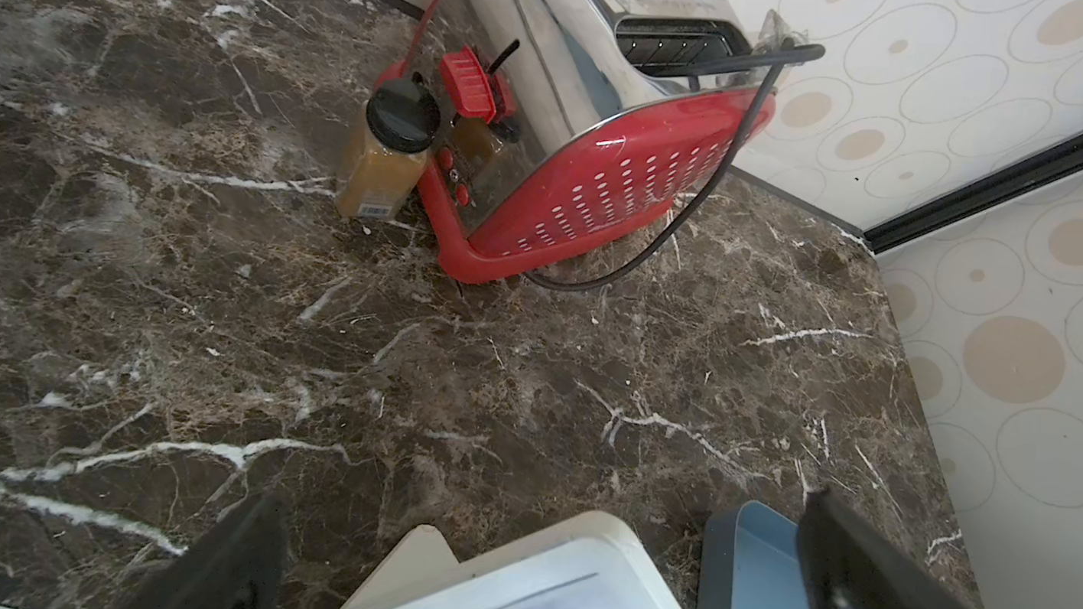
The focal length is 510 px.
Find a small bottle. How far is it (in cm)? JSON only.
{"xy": [385, 156], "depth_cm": 31.2}
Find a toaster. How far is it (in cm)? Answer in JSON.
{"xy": [578, 6], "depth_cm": 29.6}
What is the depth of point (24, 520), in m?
0.236
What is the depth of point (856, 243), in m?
0.777
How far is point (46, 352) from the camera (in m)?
0.263
